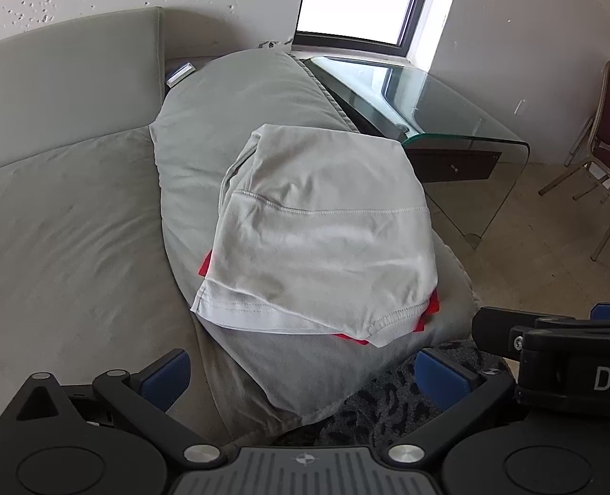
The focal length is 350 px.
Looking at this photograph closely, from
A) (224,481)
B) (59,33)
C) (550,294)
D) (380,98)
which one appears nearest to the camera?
(224,481)

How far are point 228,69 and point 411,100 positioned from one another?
1.487 feet

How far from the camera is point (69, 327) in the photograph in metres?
0.300

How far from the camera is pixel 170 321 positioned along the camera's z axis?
32.6cm

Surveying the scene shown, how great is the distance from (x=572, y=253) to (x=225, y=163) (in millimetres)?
1577

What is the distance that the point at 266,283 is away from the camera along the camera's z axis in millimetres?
296

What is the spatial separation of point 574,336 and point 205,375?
0.977ft

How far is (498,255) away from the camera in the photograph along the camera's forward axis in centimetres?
113.0

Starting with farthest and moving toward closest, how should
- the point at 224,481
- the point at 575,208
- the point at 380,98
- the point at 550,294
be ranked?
1. the point at 575,208
2. the point at 550,294
3. the point at 380,98
4. the point at 224,481

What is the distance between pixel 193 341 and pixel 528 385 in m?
0.301

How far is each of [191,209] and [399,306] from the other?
11.35 inches

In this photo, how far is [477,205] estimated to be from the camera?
101.3 centimetres

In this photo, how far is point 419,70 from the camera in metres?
1.037

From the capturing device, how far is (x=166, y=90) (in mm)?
641

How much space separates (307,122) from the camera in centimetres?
51.8

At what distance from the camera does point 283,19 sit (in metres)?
0.759

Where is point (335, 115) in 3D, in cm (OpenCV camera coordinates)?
(5.1, -22.2, 55.4)

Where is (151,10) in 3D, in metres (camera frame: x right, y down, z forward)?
(-0.320, -0.503, 0.556)

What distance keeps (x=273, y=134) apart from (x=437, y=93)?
2.469ft

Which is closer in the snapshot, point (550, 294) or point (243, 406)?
point (243, 406)

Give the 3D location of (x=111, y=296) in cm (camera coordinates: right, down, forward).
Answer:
(-20.9, 5.1, 33.5)

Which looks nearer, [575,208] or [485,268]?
[485,268]

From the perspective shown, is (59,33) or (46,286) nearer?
(46,286)
